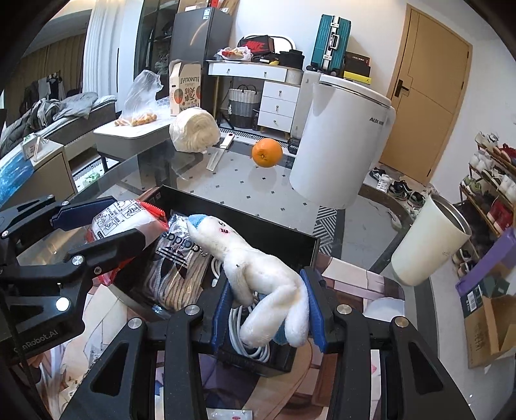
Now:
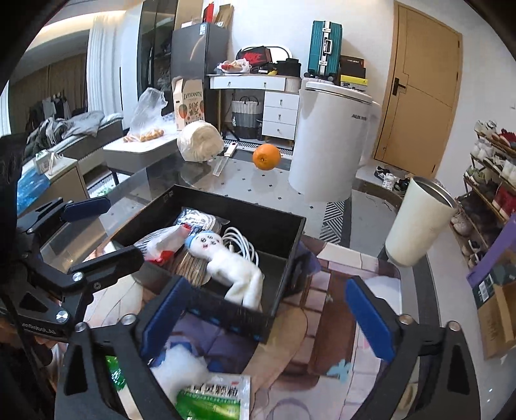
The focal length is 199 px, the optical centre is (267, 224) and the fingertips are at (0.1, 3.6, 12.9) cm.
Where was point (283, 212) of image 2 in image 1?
[294, 231]
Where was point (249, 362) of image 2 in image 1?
[250, 396]
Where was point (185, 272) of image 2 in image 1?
[175, 295]
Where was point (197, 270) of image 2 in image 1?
[189, 292]
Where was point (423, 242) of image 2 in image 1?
[433, 264]
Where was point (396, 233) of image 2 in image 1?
[405, 252]
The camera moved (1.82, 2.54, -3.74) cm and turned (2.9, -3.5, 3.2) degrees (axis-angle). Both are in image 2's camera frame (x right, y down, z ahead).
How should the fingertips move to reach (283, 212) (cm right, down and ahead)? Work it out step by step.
Match in image 1: (294, 231)
Lens distortion: small
Corrected for the turn = (294, 231) rotated by (-2.9, 3.5, -3.2) degrees = (307, 239)
Shift in y = 239 - 212 = 27 px
Pixels from centre = 239 - 224 = 15 px
Depth = (focal length · move down - pixels from centre · move ahead) / shift = (199 · 2.54 - 15 · (-3.74)) / 27 = (505.46 - (-56.1)) / 27 = 561.56 / 27 = 20.8 cm
Right of the camera = (x - centre x) · depth / focal length = (283 - 267) · 20.8 / 199 = 1.7 cm
Down from the camera = (y - centre y) · depth / focal length = (212 - 224) · 20.8 / 199 = -1.3 cm
From the fingertips = (right, down, depth) - fingertips = (1.7, -1.3, 20.8) - (0.1, 3.6, 12.9) = (1.6, -4.9, 7.9) cm
Is that point where the fingertips would close? no
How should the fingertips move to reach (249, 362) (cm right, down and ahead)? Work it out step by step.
Match in image 1: (250, 396)
Lens distortion: too large to triangulate
Depth by eye ≈ 15.4 cm
Right of the camera ≈ -1.7 cm
Down from the camera ≈ 13.0 cm
From the fingertips = (right, down, depth) - fingertips = (-1.7, 13.0, 15.4) - (0.1, 3.6, 12.9) = (-1.8, 9.4, 2.5) cm
Is that point where the fingertips would close? no
